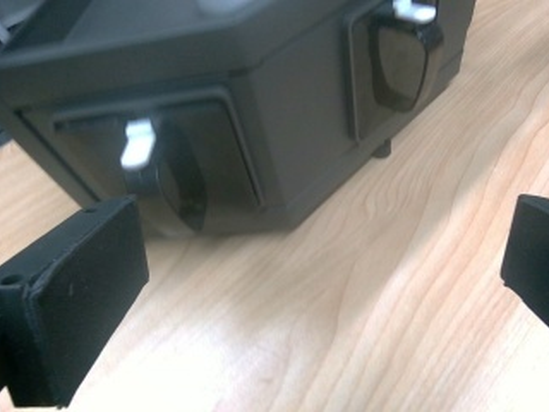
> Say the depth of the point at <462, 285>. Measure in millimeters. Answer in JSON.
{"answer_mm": 197}
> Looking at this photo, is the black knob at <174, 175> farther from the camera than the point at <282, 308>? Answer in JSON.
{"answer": false}
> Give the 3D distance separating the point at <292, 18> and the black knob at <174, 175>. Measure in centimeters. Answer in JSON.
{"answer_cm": 8}
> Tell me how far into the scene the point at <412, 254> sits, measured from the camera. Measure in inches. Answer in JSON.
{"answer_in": 8}
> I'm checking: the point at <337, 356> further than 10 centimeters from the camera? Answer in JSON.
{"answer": true}
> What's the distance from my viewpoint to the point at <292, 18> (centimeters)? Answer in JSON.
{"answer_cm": 14}
